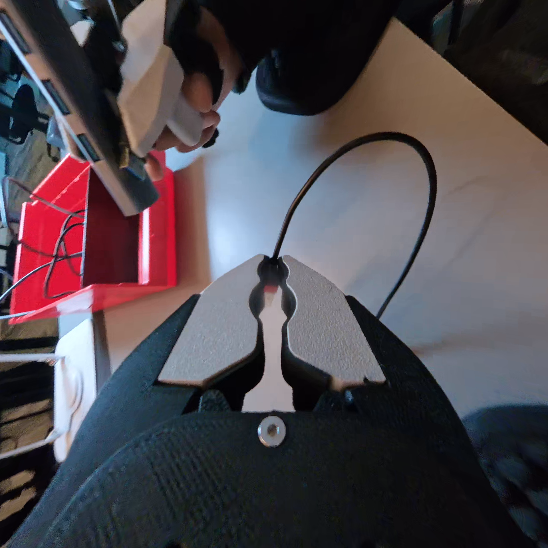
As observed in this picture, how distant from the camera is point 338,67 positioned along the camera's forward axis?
0.214 metres

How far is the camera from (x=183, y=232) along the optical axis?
333mm

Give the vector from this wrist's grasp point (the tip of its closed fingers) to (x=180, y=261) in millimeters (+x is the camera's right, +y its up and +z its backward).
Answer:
(-133, 9, -183)

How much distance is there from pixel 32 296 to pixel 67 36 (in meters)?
0.450

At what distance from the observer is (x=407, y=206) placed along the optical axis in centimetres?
18.7

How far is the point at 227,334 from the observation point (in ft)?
0.255

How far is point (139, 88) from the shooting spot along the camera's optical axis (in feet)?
0.373

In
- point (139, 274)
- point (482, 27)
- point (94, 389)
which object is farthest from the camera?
point (94, 389)

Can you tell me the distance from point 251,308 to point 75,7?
0.710 ft

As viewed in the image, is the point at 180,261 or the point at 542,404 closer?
the point at 542,404

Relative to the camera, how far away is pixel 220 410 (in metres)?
0.057

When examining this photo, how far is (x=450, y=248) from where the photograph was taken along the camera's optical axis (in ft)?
0.554

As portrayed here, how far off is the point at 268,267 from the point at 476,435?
160 millimetres

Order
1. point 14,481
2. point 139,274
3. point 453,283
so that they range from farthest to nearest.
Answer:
1. point 14,481
2. point 139,274
3. point 453,283

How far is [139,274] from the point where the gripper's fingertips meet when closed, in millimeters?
303

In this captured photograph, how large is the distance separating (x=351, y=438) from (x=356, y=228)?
7.23 inches

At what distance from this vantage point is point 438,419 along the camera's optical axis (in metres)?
0.056

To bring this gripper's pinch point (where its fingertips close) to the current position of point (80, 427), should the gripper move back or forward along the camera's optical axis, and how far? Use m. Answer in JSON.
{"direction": "back", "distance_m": 0.090}

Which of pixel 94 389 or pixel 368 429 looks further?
pixel 94 389

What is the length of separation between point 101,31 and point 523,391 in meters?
0.331

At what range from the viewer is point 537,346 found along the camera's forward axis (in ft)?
0.460

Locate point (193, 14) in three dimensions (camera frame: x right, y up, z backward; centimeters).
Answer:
(-4.5, 14.6, -13.0)

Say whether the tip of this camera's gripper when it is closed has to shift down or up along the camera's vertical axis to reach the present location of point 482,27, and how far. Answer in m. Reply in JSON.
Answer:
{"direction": "up", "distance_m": 0.199}

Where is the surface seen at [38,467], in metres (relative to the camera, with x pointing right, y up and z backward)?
(-1.595, -1.309, -1.555)

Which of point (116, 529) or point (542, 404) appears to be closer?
point (116, 529)

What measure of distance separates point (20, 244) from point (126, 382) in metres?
0.508

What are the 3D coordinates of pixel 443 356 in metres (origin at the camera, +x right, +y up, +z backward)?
(0.120, -0.058, -0.163)
